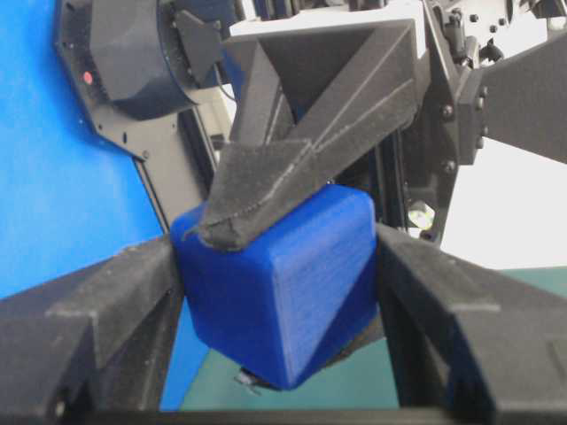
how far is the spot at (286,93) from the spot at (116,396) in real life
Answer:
About 11.6 cm.
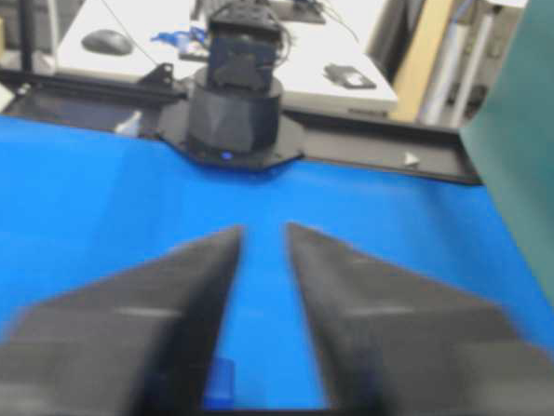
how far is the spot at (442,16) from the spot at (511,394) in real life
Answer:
About 264.5 cm.
